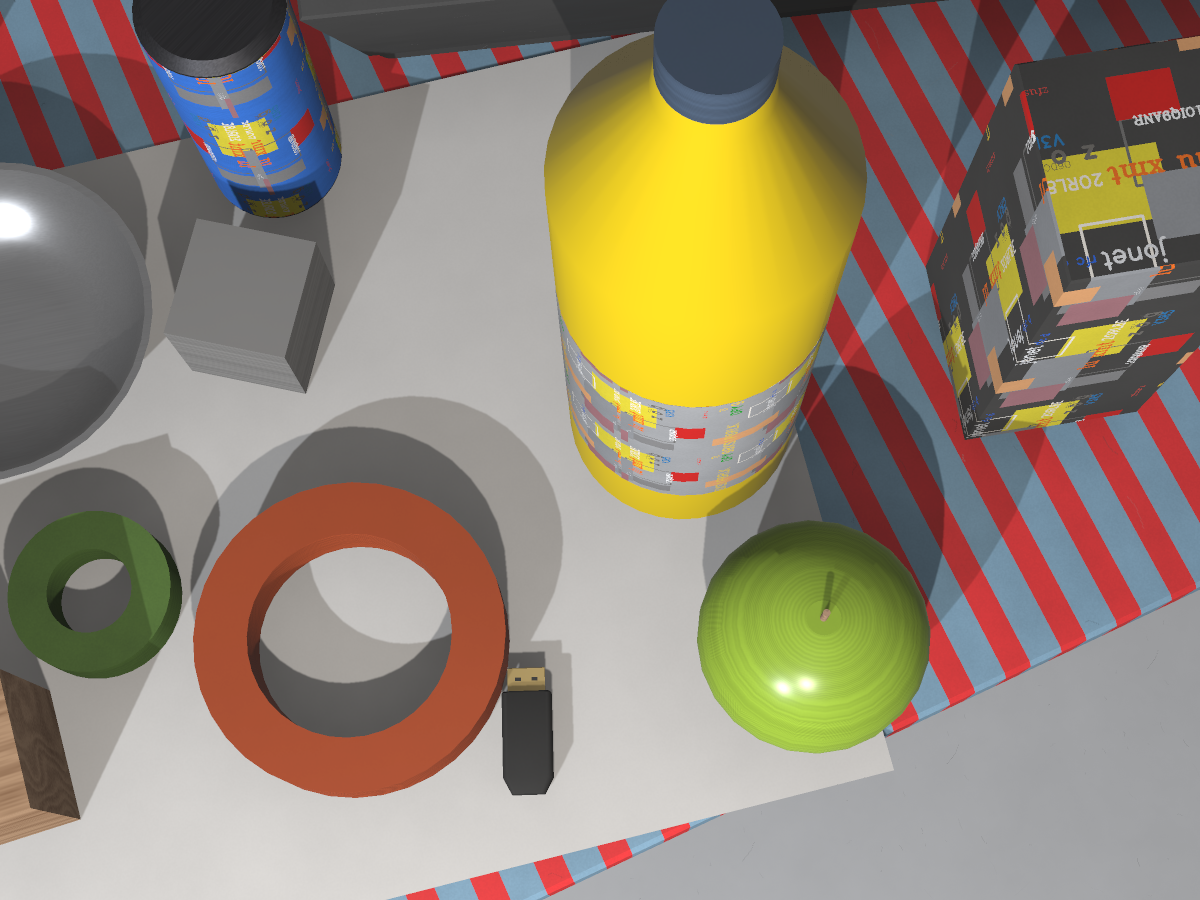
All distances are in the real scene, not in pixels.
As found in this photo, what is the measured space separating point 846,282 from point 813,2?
11.1 cm

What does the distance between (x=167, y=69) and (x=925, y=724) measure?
1.025m

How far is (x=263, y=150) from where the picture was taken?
68.4 centimetres

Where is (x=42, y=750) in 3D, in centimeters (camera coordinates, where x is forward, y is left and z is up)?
(66.6, 20.2, -10.9)

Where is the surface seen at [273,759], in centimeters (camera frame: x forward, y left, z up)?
(66.9, 11.9, -11.2)

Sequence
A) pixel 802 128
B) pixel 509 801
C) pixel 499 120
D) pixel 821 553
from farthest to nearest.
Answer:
pixel 499 120, pixel 509 801, pixel 821 553, pixel 802 128

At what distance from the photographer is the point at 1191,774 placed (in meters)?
1.482

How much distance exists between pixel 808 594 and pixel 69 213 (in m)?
0.332

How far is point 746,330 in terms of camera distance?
498mm

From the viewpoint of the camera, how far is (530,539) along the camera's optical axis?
0.713 m

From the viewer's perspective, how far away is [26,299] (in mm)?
738

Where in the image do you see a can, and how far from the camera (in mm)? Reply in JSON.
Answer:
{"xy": [246, 98], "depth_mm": 643}

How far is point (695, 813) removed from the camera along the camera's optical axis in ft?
2.249

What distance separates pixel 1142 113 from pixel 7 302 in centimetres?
44.1

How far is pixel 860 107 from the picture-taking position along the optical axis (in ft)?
2.491

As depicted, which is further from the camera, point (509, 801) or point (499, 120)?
point (499, 120)

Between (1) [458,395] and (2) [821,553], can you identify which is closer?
(2) [821,553]

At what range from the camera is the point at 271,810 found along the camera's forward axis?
0.688 m
